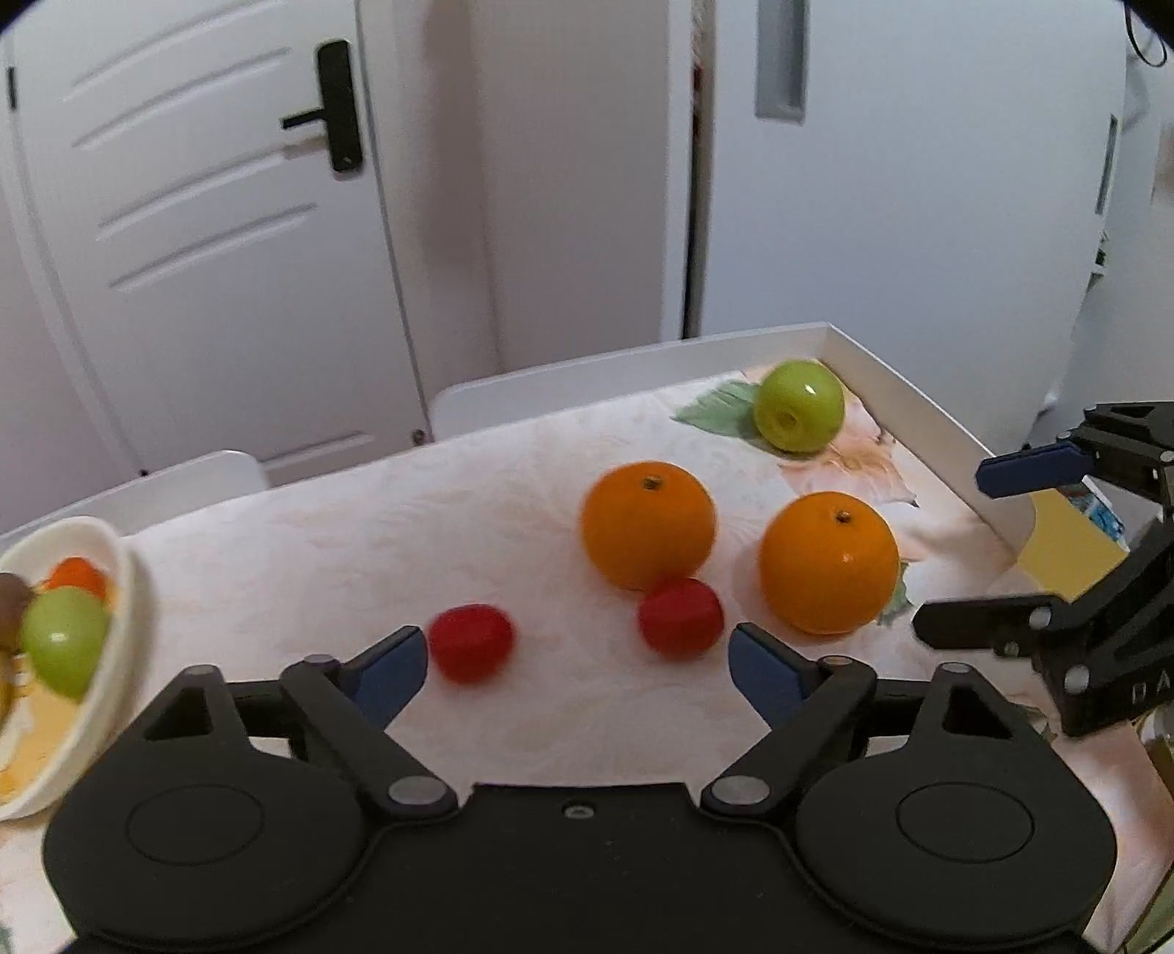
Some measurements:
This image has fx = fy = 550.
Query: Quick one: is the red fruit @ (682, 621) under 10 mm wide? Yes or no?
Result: No
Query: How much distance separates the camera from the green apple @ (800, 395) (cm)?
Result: 27.2 cm
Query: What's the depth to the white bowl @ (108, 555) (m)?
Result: 0.222 m
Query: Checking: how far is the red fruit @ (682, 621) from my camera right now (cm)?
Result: 19.9 cm
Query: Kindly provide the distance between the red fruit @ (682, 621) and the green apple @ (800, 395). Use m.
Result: 0.149 m
